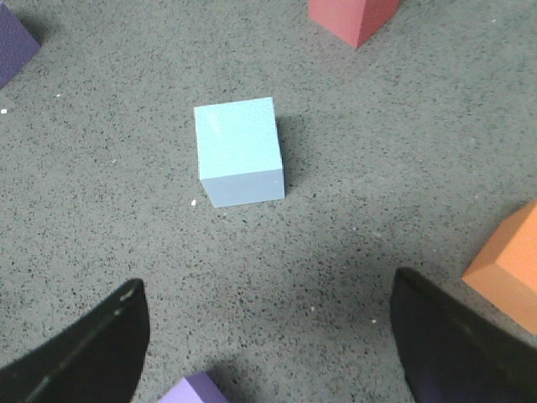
To get my fingers lined up with the medium blue block at x=239, y=157, which way and how far do I move sideways? -> Left by 0.9 inches
To get my fingers lined up with the orange block at x=502, y=273, which way and how far do I move sideways? -> Right by 5.6 inches
How far off is the medium blue block at x=239, y=157 from whoever took this picture? -> 11.6 inches
How far forward must the end effector still travel before its fingertips come level with the orange block at x=502, y=273? -> 5.0 inches
